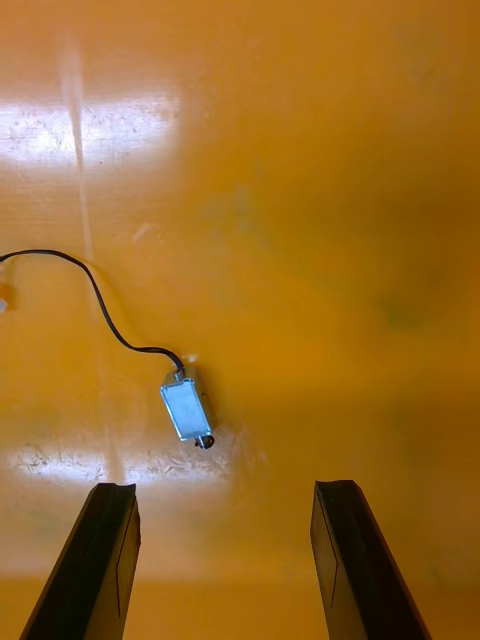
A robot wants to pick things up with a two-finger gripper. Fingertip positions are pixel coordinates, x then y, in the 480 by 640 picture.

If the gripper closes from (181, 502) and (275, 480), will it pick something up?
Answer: No

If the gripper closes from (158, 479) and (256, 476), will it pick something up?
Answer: No

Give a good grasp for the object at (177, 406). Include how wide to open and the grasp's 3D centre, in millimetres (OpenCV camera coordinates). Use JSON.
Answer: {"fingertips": [[146, 418], [241, 392]], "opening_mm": 34, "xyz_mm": [-13, 32, 133]}

